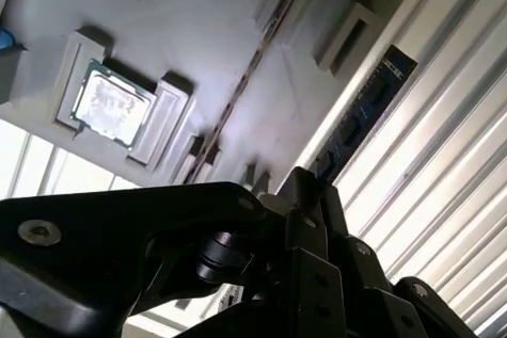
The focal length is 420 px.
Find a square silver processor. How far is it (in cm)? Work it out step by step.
Position in the image: (113, 107)
Edges: (81, 89), (144, 121)
Span in the image = sqrt((144 - 81)**2 + (121 - 89)**2) = 71 px
Physical span ~ 3.6 cm
Depth = focal length * physical span / span in the image = 420 * 3.6 / 71 = 21.3 cm
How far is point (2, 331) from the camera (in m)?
0.069
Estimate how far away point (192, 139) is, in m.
0.248
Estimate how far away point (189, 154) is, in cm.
24.9
